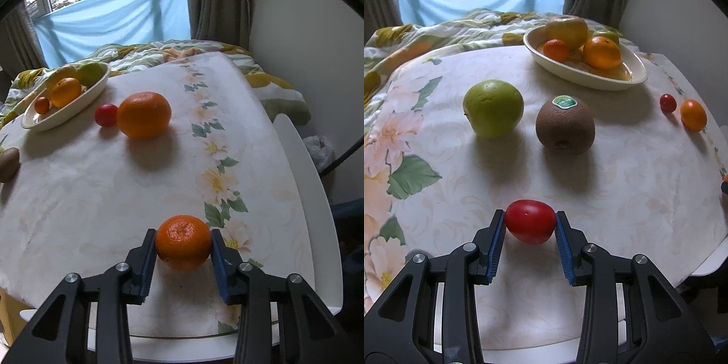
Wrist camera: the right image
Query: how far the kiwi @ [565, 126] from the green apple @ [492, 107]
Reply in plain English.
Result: Roughly 5.8 centimeters.
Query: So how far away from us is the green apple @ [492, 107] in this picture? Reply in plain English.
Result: It's about 11.9 centimeters away.
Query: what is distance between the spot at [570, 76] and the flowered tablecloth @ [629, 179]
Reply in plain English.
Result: 13.3 centimeters
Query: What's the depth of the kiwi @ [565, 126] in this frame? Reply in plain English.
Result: 12.6 centimeters, roughly.
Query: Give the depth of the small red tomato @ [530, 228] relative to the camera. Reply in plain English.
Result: About 9.9 centimeters.
